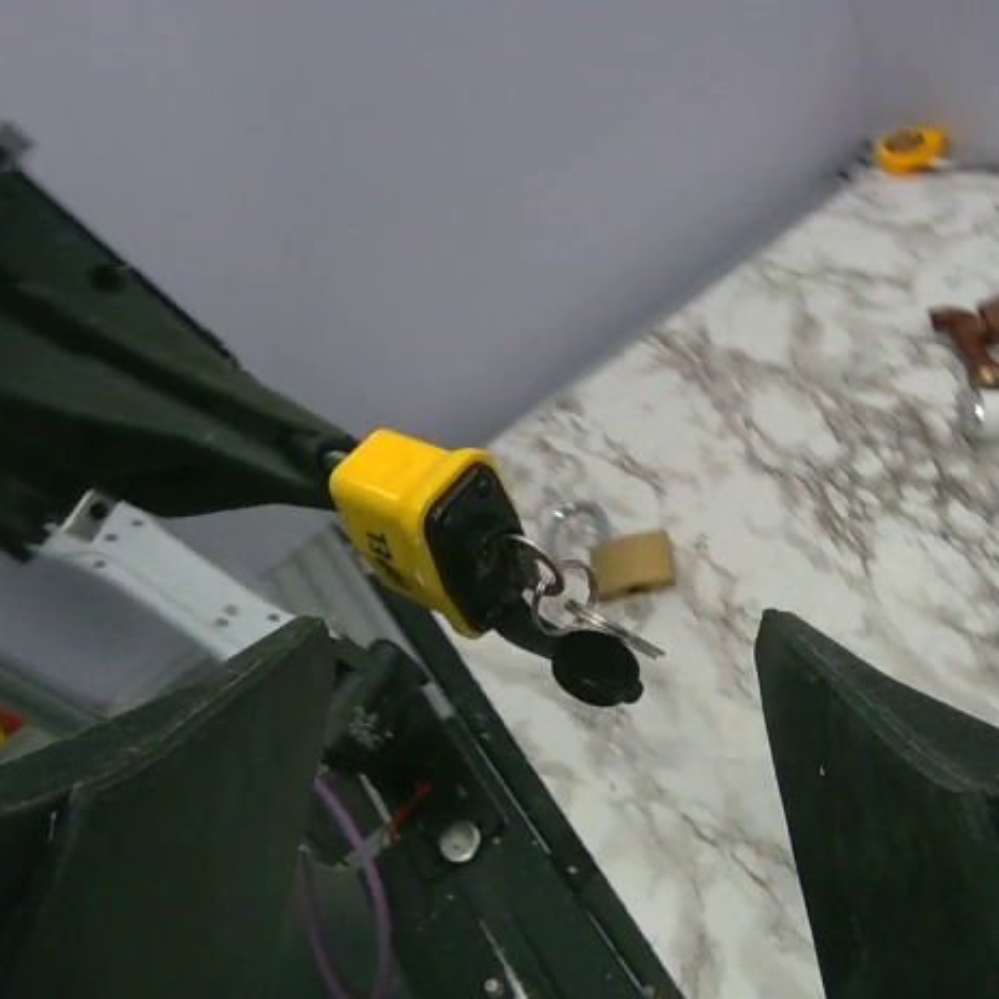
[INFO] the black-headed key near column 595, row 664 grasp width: 2.1 cm.
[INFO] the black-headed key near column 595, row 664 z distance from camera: 21.0 cm.
